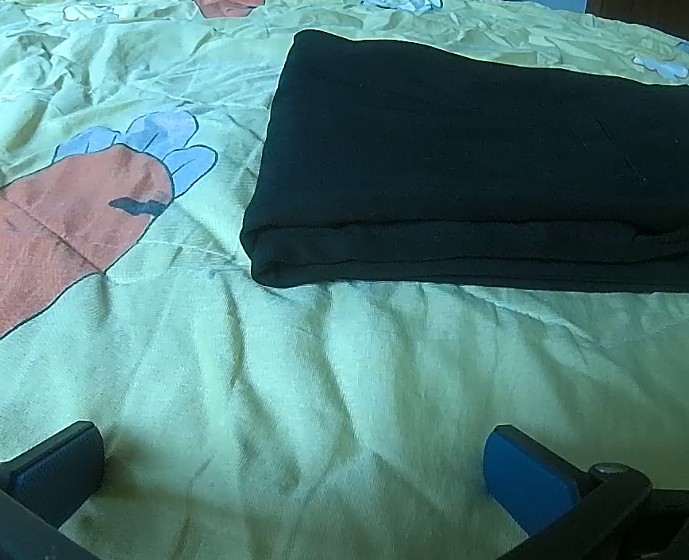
Q: Find the distance between point [121, 291] and the camera.
A: 7.7 inches
Q: Find the distance between point [248, 40] and the camera.
A: 17.3 inches
Q: Find the distance between point [225, 465] and the camera.
A: 5.6 inches
Q: Find the distance between point [109, 146] and the camera.
A: 11.0 inches
